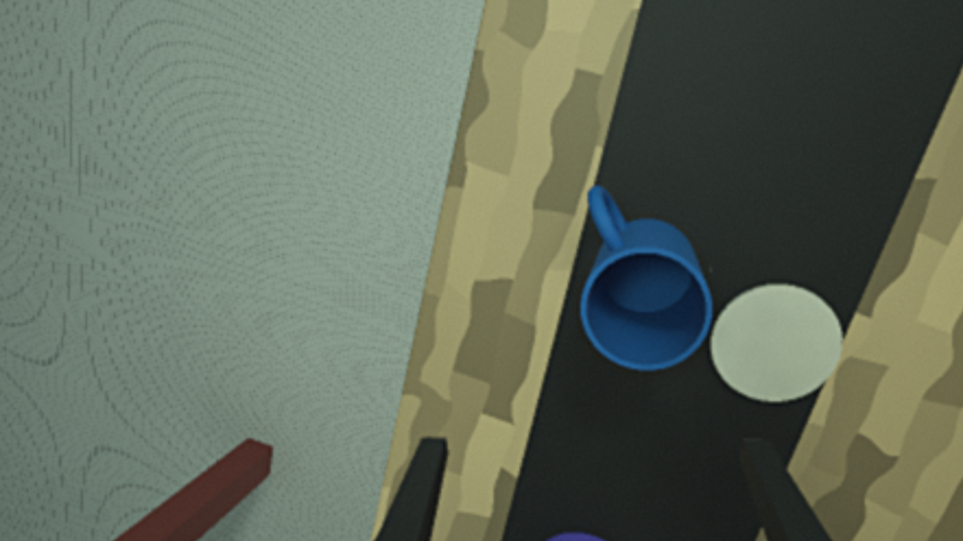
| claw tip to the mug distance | 26 centimeters. |
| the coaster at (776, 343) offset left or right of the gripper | Right 15 centimeters. |
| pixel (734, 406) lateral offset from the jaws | Right 13 centimeters. |
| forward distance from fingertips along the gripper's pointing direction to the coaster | 22 centimeters. |
